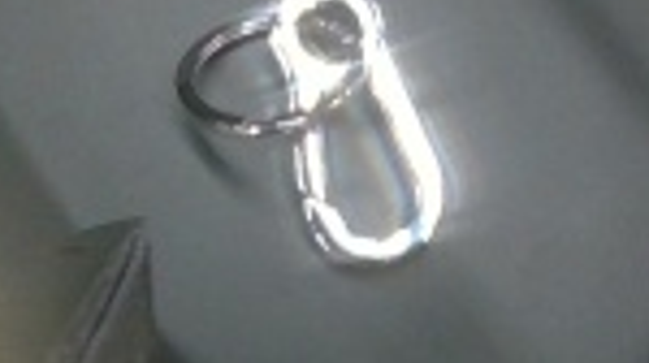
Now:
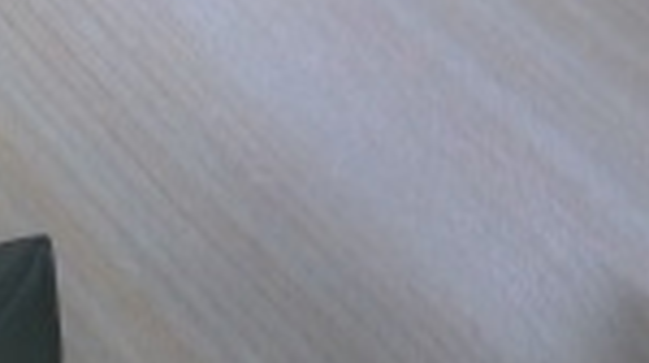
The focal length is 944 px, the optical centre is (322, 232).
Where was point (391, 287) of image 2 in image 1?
out of view
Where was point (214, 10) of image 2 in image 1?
out of view
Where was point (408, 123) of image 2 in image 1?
out of view
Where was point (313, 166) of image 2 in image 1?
out of view
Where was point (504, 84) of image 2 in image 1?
out of view
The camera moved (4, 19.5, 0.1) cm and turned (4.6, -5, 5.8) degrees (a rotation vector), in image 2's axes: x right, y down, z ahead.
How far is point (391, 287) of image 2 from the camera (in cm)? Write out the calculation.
Match in image 1: out of view, so can't triangulate
Estimated depth ≈ 12.9 cm
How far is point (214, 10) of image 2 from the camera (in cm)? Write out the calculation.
Match in image 1: out of view, so can't triangulate
Estimated depth ≈ 13.6 cm
